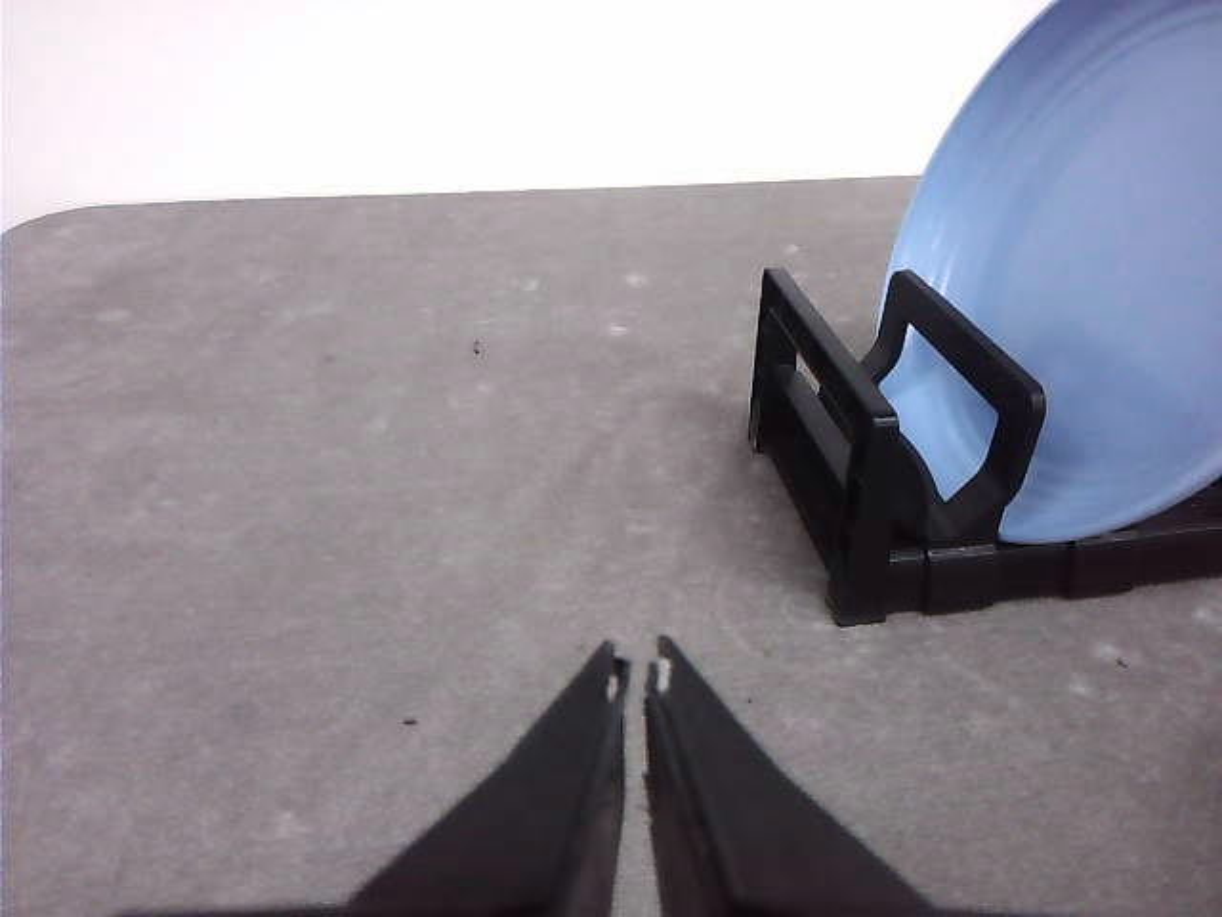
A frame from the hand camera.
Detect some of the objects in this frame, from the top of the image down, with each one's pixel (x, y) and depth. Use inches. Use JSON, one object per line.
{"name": "light blue plate", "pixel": [1072, 207], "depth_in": 12.6}
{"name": "black dish rack", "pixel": [871, 509], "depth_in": 10.6}

